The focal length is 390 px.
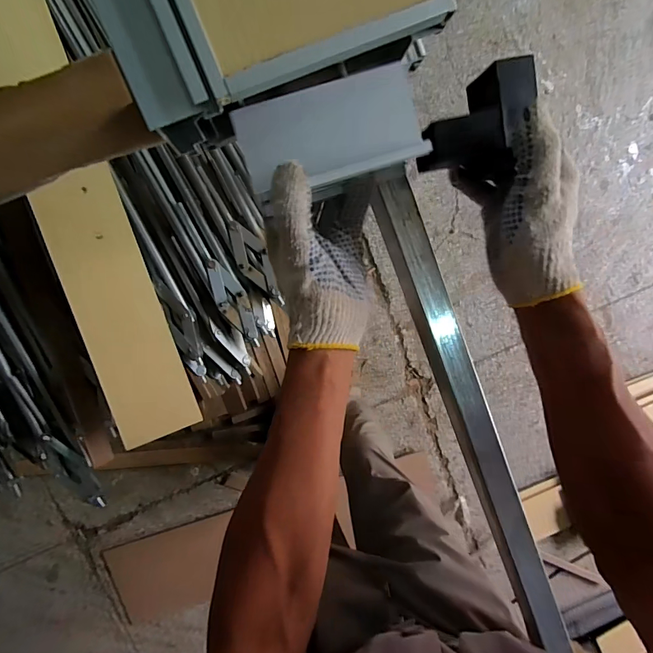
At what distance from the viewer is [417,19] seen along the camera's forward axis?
27.3 centimetres

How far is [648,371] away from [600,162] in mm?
774

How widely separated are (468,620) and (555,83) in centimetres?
149.5

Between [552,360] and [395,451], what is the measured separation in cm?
112.8

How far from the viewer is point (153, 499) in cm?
132.8

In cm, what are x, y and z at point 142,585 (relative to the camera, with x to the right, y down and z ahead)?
(-64.1, 90.1, 137.3)

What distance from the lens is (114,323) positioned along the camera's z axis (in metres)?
0.772

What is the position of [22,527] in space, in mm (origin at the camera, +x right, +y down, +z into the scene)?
(-1013, 671, 1309)

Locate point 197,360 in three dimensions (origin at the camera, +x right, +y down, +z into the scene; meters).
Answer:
(-0.290, 0.076, 0.881)

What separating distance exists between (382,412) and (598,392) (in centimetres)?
108.1

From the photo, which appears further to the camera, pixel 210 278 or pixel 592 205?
pixel 592 205

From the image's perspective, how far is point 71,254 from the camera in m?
0.758

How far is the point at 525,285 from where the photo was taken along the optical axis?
12.12 inches

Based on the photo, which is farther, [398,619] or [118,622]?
[118,622]

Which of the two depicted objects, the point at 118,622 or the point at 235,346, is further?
the point at 118,622

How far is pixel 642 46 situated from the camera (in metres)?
1.283

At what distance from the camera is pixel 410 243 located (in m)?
0.364

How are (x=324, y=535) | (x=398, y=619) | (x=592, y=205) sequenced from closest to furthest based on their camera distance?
(x=324, y=535), (x=398, y=619), (x=592, y=205)

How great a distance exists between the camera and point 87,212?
2.496 ft

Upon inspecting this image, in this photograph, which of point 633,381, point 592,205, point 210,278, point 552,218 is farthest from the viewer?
point 633,381

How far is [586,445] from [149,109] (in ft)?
1.338

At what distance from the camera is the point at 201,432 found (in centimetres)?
128.3

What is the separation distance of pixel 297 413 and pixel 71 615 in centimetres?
169.8
